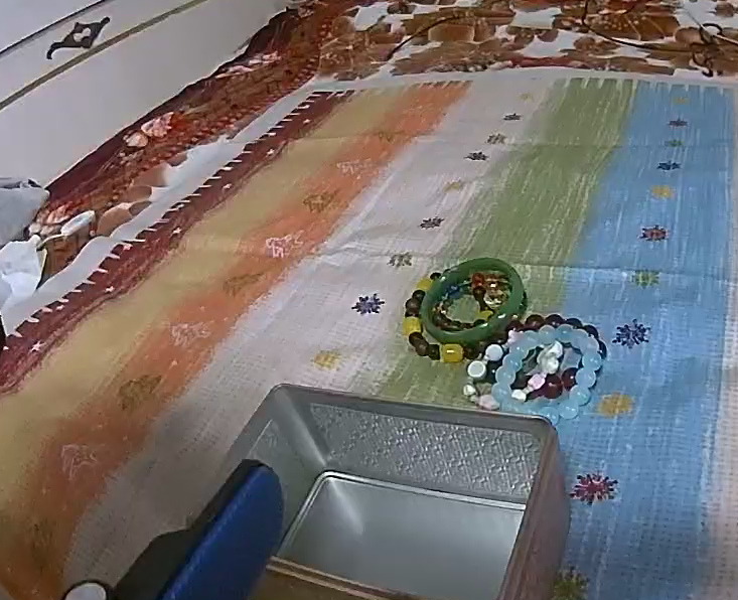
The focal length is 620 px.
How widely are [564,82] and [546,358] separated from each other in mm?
509

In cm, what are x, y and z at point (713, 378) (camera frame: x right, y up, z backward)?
(19.4, -4.6, -31.2)

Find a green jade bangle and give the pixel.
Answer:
[477,301]

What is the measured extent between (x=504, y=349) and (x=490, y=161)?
0.920ft

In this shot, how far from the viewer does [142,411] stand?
16.51 inches

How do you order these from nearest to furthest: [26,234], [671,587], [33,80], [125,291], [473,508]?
1. [671,587]
2. [473,508]
3. [125,291]
4. [26,234]
5. [33,80]

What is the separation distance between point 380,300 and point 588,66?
51.9 centimetres

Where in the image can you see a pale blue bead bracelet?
[553, 371]

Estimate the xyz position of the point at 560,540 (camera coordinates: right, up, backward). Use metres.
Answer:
(0.081, -0.108, -0.252)

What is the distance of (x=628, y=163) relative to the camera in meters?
0.534

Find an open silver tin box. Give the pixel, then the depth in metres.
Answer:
[410,533], 0.294 metres

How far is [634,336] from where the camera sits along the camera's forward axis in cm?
35.9

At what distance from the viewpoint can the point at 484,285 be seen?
0.437 metres

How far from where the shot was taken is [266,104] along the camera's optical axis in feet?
3.107

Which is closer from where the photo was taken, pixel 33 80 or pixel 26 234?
pixel 26 234

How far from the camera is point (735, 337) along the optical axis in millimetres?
330

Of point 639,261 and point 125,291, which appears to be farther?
point 125,291

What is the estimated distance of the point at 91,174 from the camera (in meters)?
0.898

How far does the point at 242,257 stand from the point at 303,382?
198 mm

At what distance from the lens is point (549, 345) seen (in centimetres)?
37.1
